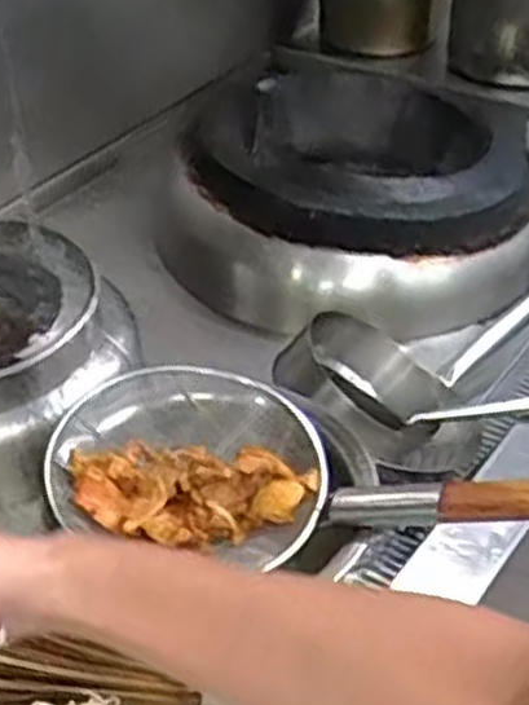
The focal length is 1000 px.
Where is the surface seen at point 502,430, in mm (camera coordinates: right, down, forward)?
(237, 79, 994)

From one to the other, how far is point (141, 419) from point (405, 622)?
51.2 centimetres

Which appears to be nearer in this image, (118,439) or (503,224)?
(118,439)

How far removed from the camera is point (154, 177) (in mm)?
1318

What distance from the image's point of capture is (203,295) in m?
1.215

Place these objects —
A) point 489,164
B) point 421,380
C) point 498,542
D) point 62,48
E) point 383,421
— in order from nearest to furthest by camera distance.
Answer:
point 498,542, point 383,421, point 421,380, point 489,164, point 62,48

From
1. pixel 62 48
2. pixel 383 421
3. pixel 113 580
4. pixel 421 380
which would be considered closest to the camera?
pixel 113 580

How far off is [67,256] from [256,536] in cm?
40.7

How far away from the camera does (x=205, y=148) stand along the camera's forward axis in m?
1.164

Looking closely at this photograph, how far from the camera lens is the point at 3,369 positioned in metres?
0.945

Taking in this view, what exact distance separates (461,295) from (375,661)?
831 mm

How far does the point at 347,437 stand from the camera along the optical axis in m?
0.880

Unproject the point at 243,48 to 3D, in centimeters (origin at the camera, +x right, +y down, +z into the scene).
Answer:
(-3.1, -44.6, 155.0)

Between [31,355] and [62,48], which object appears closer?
[31,355]

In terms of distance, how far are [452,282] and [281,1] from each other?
2.019ft

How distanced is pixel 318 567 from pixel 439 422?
0.247m

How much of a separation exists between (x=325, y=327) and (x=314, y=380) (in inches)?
4.70

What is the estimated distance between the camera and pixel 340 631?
0.392 metres

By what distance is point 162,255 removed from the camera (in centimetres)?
127.2

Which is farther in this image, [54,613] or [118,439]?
[118,439]

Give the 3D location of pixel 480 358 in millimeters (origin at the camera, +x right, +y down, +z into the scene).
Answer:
(257, 10, 1199)

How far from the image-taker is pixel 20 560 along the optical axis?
447 millimetres

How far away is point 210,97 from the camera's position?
1.296m
